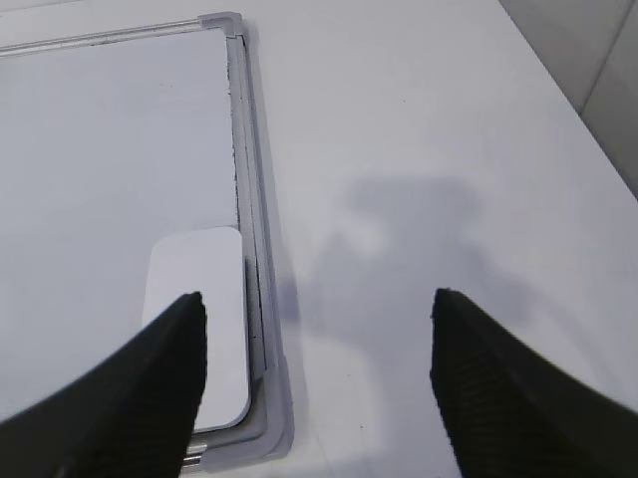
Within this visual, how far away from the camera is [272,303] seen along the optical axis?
12.88 inches

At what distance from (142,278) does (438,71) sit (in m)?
0.327

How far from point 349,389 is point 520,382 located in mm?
229

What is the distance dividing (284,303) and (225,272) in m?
0.047

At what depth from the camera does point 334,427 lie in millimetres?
283

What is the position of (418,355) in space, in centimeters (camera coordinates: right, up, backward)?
(6.0, -8.4, -30.6)

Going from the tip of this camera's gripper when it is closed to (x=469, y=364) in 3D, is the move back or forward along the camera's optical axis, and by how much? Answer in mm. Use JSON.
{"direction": "back", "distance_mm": 26}

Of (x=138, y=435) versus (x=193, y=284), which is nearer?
(x=138, y=435)

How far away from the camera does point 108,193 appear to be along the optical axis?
15.38 inches

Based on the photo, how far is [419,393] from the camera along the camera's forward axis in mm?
292

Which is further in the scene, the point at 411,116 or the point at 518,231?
the point at 411,116

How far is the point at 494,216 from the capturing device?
36.6 cm

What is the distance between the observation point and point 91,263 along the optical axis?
351 mm

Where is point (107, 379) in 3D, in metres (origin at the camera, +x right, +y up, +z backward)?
(-0.035, -0.026, -0.080)

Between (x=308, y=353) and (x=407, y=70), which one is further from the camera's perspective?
(x=407, y=70)

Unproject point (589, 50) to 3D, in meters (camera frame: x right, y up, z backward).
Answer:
(0.252, 0.161, -0.464)

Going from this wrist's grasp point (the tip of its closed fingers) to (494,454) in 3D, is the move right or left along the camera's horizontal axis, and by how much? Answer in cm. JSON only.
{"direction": "right", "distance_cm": 3.1}

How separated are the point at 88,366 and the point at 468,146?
12.78 inches

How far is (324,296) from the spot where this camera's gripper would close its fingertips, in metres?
0.213

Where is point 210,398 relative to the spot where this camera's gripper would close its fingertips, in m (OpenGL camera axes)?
(-0.063, -0.078, -0.165)

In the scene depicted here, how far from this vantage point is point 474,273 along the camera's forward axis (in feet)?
1.109

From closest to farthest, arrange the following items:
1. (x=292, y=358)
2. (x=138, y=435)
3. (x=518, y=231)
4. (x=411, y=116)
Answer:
(x=138, y=435), (x=292, y=358), (x=518, y=231), (x=411, y=116)

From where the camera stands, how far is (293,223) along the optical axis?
371mm

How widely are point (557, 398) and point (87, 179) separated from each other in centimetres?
40.2

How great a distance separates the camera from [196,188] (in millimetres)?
387

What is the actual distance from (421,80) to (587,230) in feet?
0.666

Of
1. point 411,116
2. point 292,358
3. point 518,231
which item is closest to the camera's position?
point 292,358
